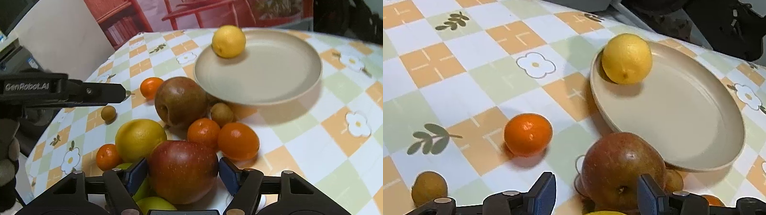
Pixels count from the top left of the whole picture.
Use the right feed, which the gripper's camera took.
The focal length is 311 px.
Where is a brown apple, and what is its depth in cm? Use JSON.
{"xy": [622, 173], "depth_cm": 21.7}
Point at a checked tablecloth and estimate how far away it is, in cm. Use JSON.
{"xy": [394, 84], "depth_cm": 25.8}
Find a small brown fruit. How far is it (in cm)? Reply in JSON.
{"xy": [429, 187], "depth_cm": 19.0}
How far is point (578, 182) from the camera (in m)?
0.261
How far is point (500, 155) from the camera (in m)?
0.253
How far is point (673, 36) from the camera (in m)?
1.472
